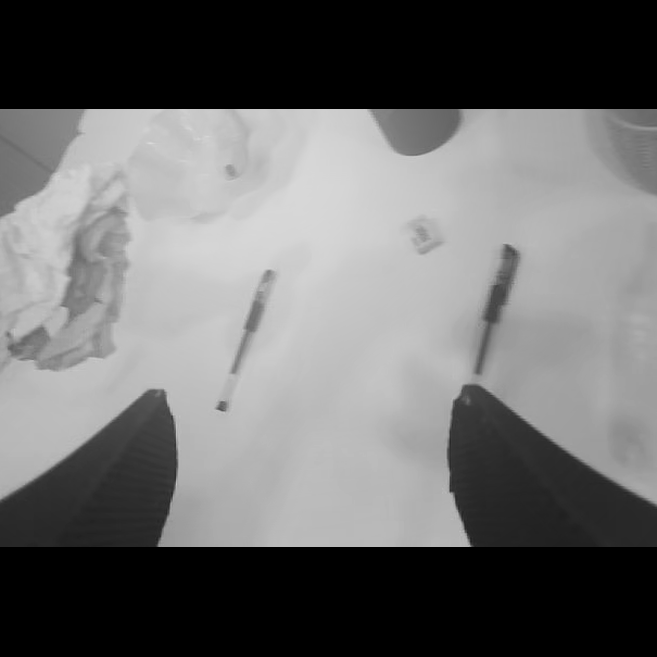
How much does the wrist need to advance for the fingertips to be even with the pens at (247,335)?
37.7cm
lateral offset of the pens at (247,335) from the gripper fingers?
Left by 5.5cm
